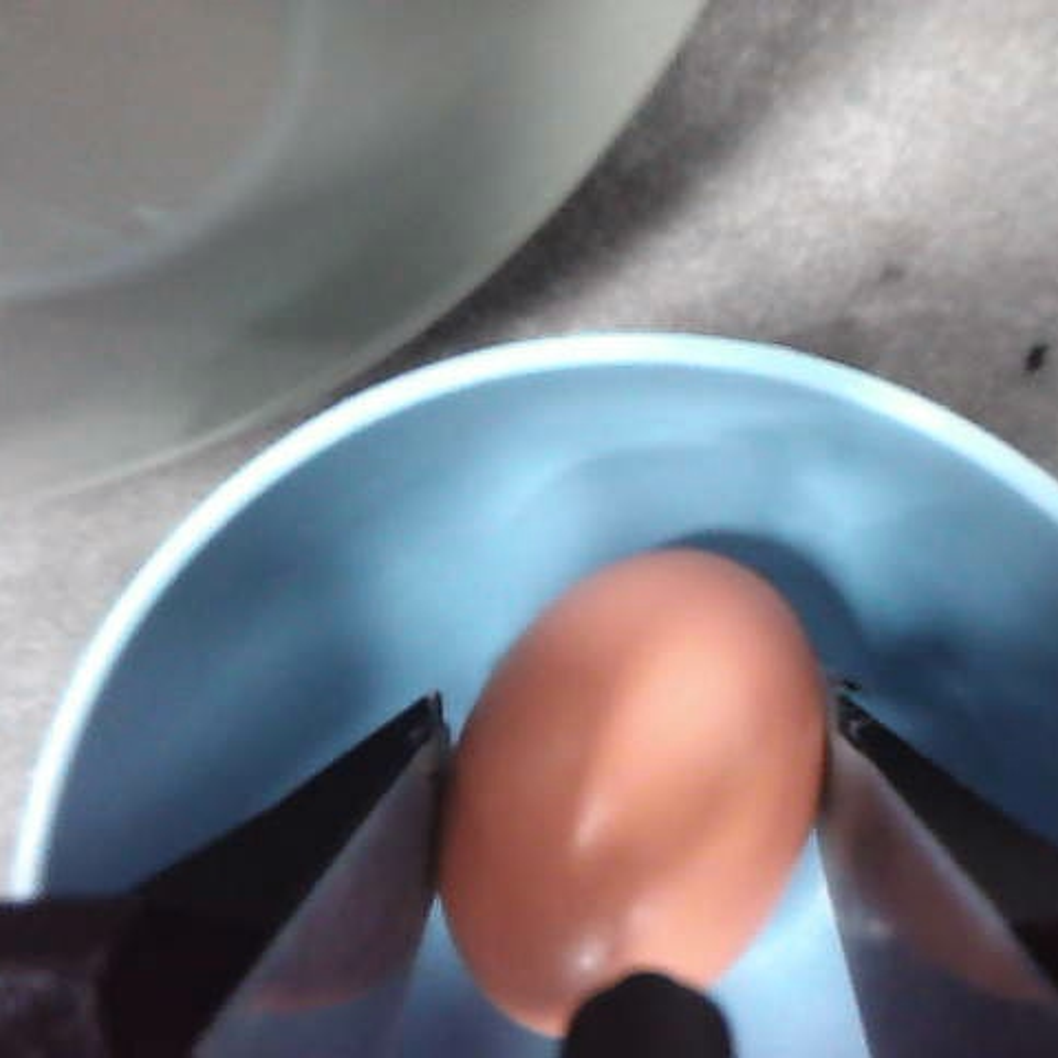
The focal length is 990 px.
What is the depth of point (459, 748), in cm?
12.1
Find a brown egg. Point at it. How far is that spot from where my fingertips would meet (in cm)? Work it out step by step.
Where the fingertips would meet: at (631, 717), depth ≈ 13.4 cm
Brown egg: at (642, 750), depth ≈ 10.5 cm
Forward = object depth − fingertip depth = 10.5 − 13.4 = -2.9 cm
Right of the fingertips ≈ 0.1 cm
Down from the fingertips ≈ -0.2 cm
Straight-line distance = √(forward² + right² + down²) = √((-2.9)² + 0.1² + (-0.2)²) = 2.9 cm
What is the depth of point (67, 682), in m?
0.159
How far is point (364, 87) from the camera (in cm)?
13.6
